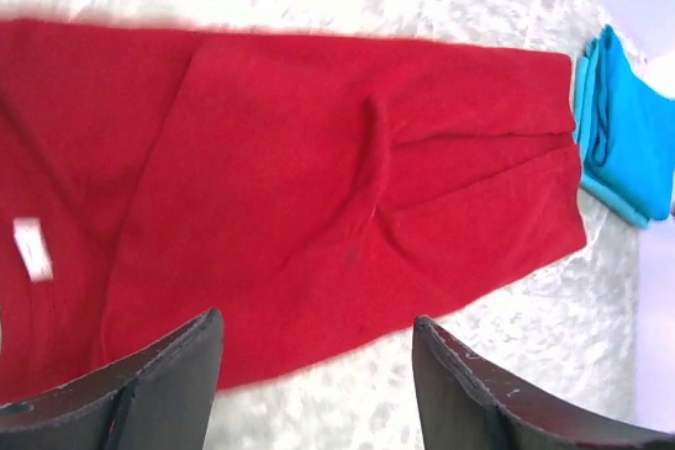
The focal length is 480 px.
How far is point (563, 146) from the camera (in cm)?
61.9
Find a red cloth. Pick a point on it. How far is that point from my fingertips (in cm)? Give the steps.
Where the fingertips would meet: at (315, 325), depth ≈ 14.9 cm
Red cloth: at (330, 190), depth ≈ 36.4 cm
Forward = object depth - fingertip depth = 36.4 - 14.9 = 21.5 cm
Right of the fingertips ≈ 0.2 cm
Down from the fingertips ≈ -7.6 cm
Total distance = √(forward² + right² + down²) = √(21.5² + 0.2² + (-7.6)²) = 22.8 cm
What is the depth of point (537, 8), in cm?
59.5
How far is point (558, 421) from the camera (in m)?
0.07
